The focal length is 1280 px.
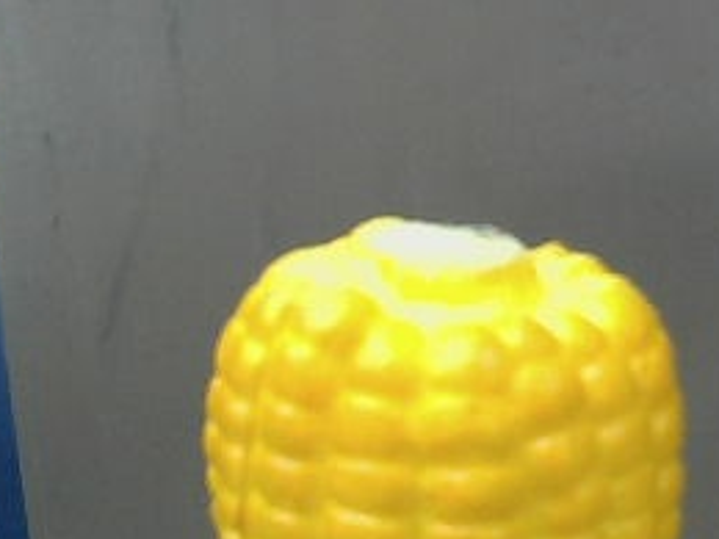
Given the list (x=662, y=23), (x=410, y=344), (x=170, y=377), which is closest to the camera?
(x=410, y=344)

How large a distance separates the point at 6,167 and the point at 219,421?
0.516 ft

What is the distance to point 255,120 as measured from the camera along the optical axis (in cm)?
26.6

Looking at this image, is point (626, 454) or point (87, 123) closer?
point (626, 454)

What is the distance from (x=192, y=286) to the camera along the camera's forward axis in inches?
10.84

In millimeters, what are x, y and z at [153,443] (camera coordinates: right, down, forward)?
(-46, 38, 284)

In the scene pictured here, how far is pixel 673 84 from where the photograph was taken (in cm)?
26.3

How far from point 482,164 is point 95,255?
0.085m

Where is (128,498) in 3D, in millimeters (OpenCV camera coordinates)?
(-52, 51, 287)

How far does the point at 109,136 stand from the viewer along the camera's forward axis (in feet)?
0.880

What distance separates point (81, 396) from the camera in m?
0.282

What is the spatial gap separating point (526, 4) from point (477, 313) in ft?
0.506

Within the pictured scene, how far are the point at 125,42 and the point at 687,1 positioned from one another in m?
0.115

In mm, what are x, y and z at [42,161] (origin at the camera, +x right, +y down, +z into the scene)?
(-67, -23, 270)

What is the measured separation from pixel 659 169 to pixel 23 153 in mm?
134

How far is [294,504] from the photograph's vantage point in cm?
12.2

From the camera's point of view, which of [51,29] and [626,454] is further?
[51,29]

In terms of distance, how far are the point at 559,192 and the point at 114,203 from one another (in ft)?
0.309

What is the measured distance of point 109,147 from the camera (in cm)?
26.9

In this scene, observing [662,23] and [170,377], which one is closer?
[662,23]

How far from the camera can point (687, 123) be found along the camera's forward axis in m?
0.264

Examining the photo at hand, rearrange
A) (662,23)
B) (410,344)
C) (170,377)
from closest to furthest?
(410,344) < (662,23) < (170,377)

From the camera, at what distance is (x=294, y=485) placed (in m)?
0.122
